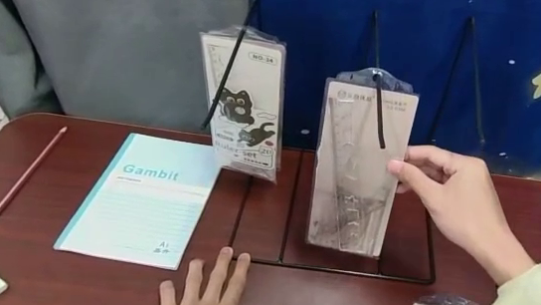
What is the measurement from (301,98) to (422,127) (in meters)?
0.17

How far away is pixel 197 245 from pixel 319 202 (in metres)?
0.17

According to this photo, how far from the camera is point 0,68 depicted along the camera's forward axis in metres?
0.72

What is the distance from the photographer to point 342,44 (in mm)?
532

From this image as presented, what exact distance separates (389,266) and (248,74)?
30.9 cm

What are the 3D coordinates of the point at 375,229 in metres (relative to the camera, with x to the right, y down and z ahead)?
(0.113, 0.092, 0.501)

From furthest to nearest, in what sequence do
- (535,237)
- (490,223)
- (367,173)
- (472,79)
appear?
(535,237) > (472,79) > (367,173) > (490,223)

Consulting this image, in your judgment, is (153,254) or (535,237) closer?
(153,254)

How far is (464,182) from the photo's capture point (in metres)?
0.40

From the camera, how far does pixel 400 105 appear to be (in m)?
0.41

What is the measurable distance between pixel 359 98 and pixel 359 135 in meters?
0.04

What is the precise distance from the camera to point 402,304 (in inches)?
21.12

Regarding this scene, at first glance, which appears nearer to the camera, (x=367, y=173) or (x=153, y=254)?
(x=367, y=173)

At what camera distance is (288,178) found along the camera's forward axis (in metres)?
0.66

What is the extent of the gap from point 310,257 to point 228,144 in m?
0.18

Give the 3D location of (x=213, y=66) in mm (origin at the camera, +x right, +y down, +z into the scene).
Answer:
(-57, -97, 488)

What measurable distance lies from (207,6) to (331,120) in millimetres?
222

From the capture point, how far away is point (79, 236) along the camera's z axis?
0.59 metres

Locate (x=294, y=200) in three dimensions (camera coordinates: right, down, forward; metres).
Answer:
(0.034, 0.071, 0.646)

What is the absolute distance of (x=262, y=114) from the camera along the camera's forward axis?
520mm

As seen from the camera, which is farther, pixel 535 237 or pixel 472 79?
pixel 535 237

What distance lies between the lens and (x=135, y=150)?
2.260ft

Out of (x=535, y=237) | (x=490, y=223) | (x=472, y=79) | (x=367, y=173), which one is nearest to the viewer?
(x=490, y=223)
